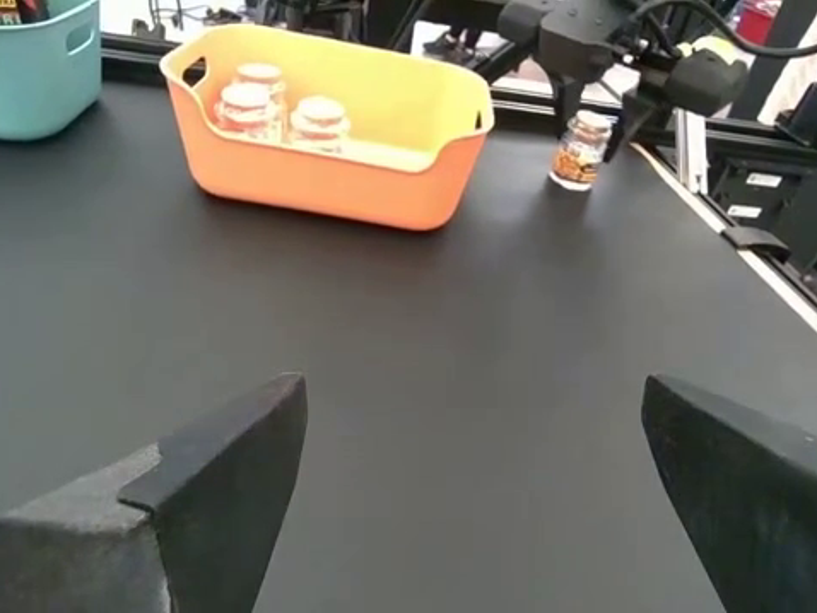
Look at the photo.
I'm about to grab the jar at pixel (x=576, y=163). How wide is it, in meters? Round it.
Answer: 0.04 m.
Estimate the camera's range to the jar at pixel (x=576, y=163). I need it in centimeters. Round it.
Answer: 47 cm.
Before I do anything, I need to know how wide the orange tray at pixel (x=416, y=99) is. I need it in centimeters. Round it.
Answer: 19 cm.
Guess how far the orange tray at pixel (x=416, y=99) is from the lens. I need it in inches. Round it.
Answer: 18 in.
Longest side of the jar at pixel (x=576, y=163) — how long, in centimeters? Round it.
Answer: 6 cm.
